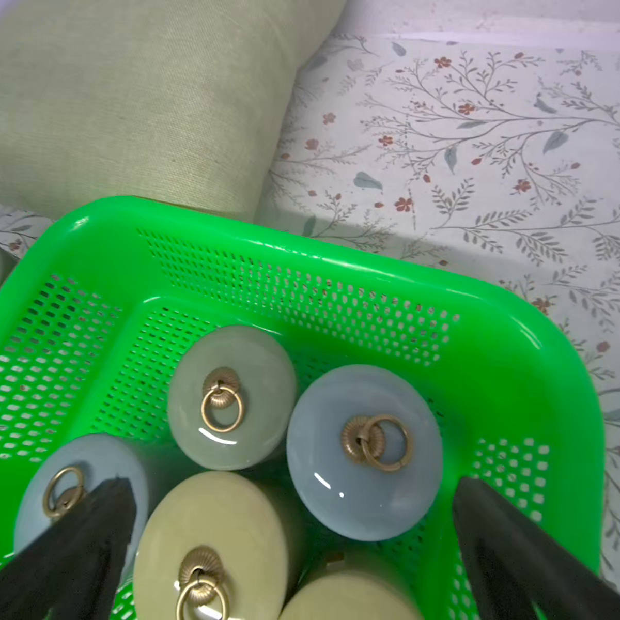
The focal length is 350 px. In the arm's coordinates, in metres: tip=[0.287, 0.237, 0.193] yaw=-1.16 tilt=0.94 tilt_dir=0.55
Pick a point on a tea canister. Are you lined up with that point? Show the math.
Tea canister: at (364, 440)
Going straight down, the gripper lands at: (328, 495)
Offset right in the image ≈ 0.019 m
Offset up in the image ≈ 0.022 m
Image right, in the arm's axes = (cos(yaw), sin(yaw)) = (cos(-1.16), sin(-1.16)) = (0.399, -0.917)
Image up, in the arm's axes = (-sin(yaw), cos(yaw)) = (0.917, 0.399)
Move = offset right × image right + offset up × image up = 0.019 × (0.399, -0.917) + 0.022 × (0.917, 0.399) = (0.028, -0.009) m
Goal = tip + move = (0.287, 0.237) + (0.028, -0.009) = (0.315, 0.228) m
Distance to move = √(0.028² + (-0.009)²) = 0.029 m
Lined up (within 0.02 m)? 0.029 ≥ 0.02, so no
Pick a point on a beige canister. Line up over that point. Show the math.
Beige canister: at (219, 554)
Going straight down, the gripper lands at: (328, 495)
Offset right in the image ≈ -0.054 m
Offset up in the image ≈ -0.024 m
Image right, in the arm's axes = (cos(yaw), sin(yaw)) = (cos(-1.16), sin(-1.16)) = (0.399, -0.917)
Image up, in the arm's axes = (-sin(yaw), cos(yaw)) = (0.917, 0.399)
Move = offset right × image right + offset up × image up = -0.054 × (0.399, -0.917) + (-0.024) × (0.917, 0.399) = (-0.044, 0.040) m
Goal = tip + move = (0.287, 0.237) + (-0.044, 0.040) = (0.243, 0.277) m
Distance to move = √((-0.044)² + 0.040²) = 0.059 m
Already lined up (within 0.02 m)? 0.059 ≥ 0.02, so no
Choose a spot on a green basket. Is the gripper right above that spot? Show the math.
Green basket: at (140, 274)
Going straight down, the gripper lands at: (328, 495)
Offset right in the image ≈ -0.174 m
Offset up in the image ≈ 0.167 m
Image right, in the arm's axes = (cos(yaw), sin(yaw)) = (cos(-1.16), sin(-1.16)) = (0.399, -0.917)
Image up, in the arm's axes = (-sin(yaw), cos(yaw)) = (0.917, 0.399)
Move = offset right × image right + offset up × image up = -0.174 × (0.399, -0.917) + 0.167 × (0.917, 0.399) = (0.084, 0.226) m
Goal = tip + move = (0.287, 0.237) + (0.084, 0.226) = (0.371, 0.463) m
Distance to move = √(0.084² + 0.226²) = 0.241 m
Lined up (within 0.02 m)? 0.241 ≥ 0.02, so no
